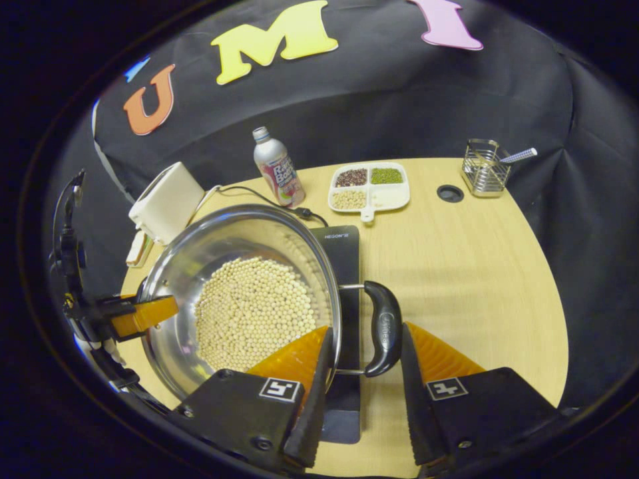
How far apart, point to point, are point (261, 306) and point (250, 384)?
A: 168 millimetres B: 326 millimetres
A
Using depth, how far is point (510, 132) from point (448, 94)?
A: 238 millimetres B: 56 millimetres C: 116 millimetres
A
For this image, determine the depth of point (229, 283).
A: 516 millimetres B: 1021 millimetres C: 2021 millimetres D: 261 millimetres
D
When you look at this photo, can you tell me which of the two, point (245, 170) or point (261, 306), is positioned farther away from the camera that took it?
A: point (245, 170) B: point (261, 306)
A
